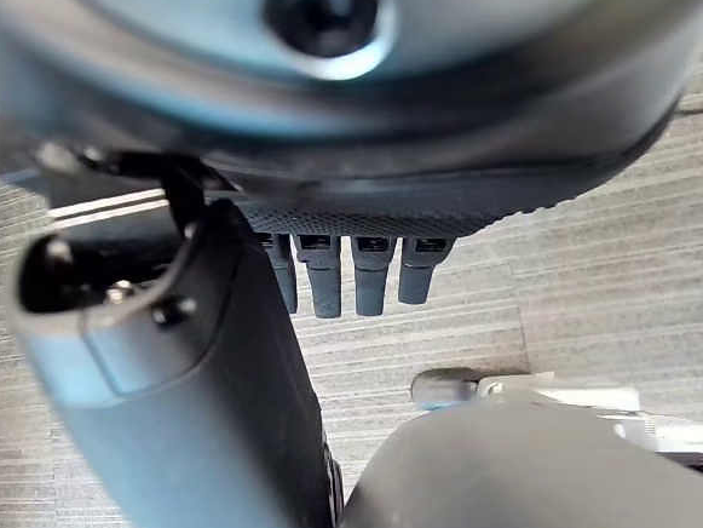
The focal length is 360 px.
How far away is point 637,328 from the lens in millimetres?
529

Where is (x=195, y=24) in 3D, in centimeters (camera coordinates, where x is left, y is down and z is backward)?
(1.8, -2.7, -4.3)

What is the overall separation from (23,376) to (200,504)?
1061 millimetres

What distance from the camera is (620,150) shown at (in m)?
0.061

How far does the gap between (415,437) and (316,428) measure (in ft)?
0.140

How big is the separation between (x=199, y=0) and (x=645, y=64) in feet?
0.190

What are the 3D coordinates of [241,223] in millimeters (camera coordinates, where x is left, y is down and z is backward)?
(19, -7, -63)

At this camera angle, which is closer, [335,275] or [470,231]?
[470,231]

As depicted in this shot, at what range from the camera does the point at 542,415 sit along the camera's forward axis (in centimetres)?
12.2

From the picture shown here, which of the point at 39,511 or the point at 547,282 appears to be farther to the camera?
the point at 39,511

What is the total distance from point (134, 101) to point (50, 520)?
114.9 cm

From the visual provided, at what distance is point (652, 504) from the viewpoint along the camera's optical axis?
0.078m

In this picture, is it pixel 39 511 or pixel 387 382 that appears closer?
pixel 387 382

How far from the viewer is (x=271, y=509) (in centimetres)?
6.2

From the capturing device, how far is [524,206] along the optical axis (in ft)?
0.237

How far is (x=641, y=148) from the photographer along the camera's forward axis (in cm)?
6.6

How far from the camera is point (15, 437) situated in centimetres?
81.9

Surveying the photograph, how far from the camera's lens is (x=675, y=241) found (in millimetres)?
522

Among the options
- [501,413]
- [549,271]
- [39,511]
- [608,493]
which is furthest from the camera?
[39,511]

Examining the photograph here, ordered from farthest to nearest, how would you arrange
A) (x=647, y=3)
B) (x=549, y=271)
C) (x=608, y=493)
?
(x=549, y=271) > (x=608, y=493) > (x=647, y=3)

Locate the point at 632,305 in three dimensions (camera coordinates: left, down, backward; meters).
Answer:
(-0.413, 0.062, -0.533)

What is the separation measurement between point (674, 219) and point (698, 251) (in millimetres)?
57

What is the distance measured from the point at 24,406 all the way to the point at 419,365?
35.14 inches
